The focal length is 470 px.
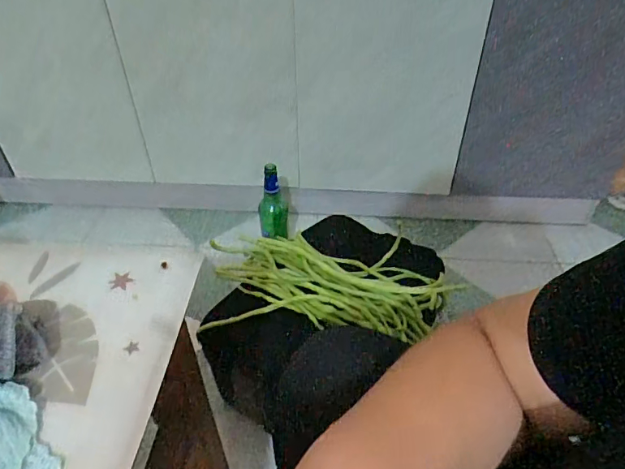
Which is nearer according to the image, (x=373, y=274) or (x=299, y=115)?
(x=373, y=274)

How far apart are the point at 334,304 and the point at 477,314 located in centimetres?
38.0

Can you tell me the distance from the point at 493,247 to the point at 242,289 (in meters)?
0.68

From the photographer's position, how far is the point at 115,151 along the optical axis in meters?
1.18

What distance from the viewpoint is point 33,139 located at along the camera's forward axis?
1.20 metres

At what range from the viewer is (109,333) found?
350 millimetres

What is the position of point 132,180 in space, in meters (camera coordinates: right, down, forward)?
(-0.488, -0.146, 1.266)

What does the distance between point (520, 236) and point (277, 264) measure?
705 millimetres

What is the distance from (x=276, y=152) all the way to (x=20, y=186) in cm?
80.0

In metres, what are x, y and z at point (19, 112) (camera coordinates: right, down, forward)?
(-0.713, -0.298, 1.138)

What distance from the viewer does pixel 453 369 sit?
0.31 m

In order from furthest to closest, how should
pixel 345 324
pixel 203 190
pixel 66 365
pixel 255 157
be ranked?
1. pixel 203 190
2. pixel 255 157
3. pixel 345 324
4. pixel 66 365

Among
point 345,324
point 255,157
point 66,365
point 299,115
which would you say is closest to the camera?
point 66,365

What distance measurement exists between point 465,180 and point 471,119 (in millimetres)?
165

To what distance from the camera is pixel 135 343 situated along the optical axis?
346 millimetres

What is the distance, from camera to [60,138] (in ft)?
3.88

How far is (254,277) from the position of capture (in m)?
0.78

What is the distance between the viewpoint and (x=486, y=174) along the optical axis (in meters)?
1.10

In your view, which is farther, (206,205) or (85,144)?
(206,205)

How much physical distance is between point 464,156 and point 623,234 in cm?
59.9

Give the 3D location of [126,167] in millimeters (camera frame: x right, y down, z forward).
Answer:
(-487, -175, 1221)

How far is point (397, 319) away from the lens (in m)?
0.71
